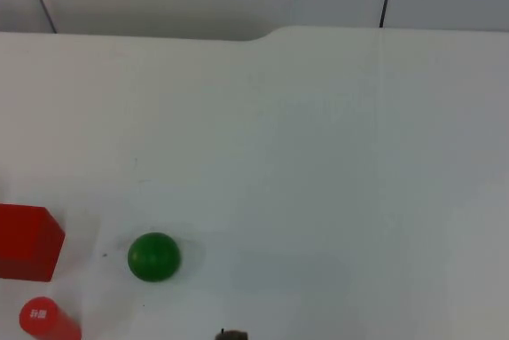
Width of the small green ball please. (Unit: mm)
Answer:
43 mm
